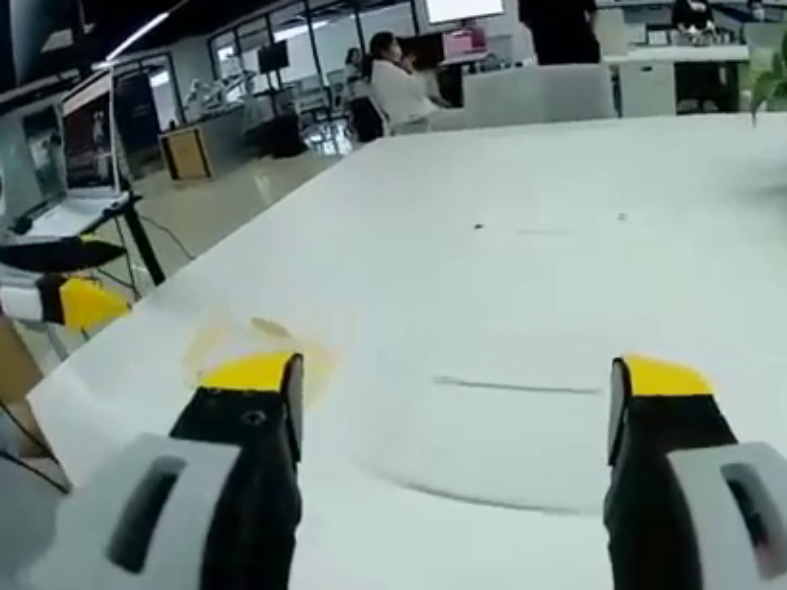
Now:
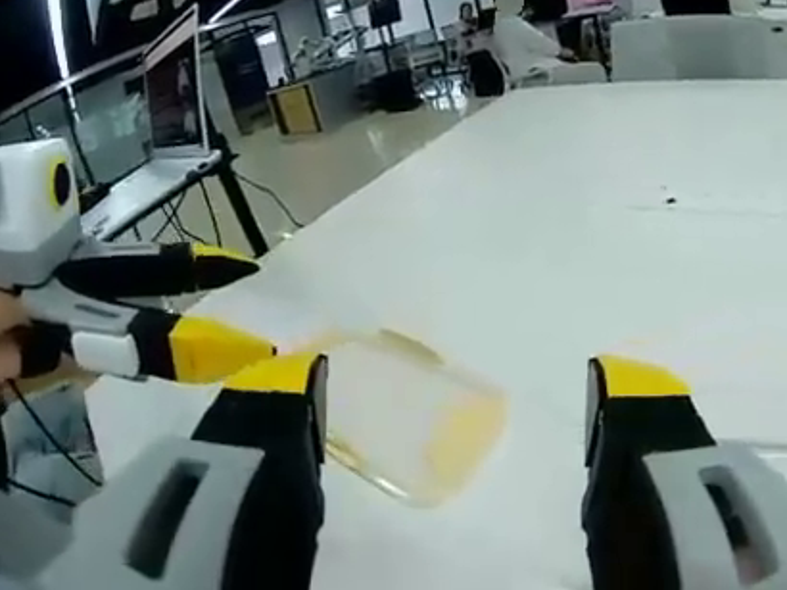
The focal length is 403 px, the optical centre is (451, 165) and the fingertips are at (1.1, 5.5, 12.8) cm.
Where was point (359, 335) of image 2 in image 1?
[241, 326]
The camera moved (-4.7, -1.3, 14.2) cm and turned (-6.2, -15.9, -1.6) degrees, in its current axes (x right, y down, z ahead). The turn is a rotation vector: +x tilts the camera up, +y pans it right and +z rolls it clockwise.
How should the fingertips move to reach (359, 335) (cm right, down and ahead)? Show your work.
In image 1: (241, 326)
Lens distortion: too large to triangulate
Estimated depth: about 33.8 cm
Right of the camera: about -8.4 cm
Down from the camera: about 15.5 cm
Offset = (right, down, depth) - fingertips = (-8.4, 15.5, 33.8) - (1.1, 5.5, 12.8) = (-9.5, 10.0, 21.0) cm
Would the fingertips close on that exact spot? no
